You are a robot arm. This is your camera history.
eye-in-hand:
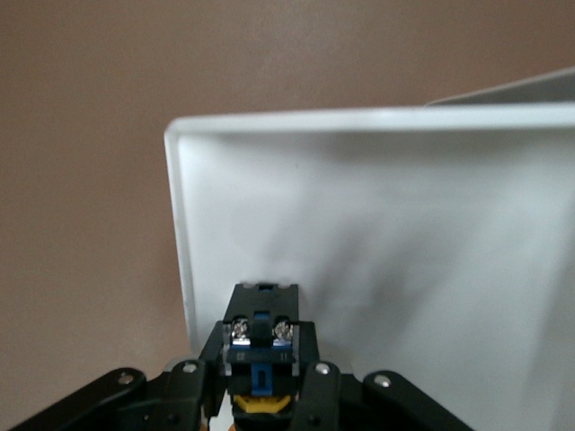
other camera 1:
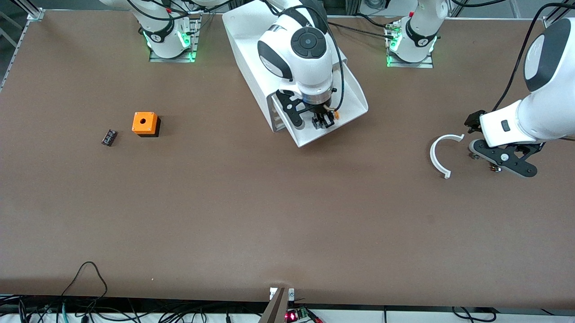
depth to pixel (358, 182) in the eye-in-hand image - 14 cm
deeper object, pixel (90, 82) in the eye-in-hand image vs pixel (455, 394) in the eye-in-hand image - pixel (90, 82) in the eye-in-hand image
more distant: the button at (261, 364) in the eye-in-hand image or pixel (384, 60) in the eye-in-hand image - pixel (384, 60) in the eye-in-hand image
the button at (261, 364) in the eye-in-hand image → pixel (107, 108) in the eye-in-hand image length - 33 cm
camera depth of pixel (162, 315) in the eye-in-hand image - 42 cm
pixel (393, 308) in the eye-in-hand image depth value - 16 cm
